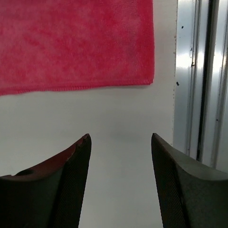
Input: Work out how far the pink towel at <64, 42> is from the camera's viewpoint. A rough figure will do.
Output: The distance between the lens and the pink towel at <64, 42> is 25 cm.
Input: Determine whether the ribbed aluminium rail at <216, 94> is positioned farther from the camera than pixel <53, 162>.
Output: Yep
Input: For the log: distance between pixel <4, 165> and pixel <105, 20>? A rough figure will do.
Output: Pixel <4, 165> and pixel <105, 20> sit about 32 cm from each other.
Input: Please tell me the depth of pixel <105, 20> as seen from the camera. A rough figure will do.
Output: From where the picture was taken, pixel <105, 20> is about 23 cm away.
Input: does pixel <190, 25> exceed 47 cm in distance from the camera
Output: Nope
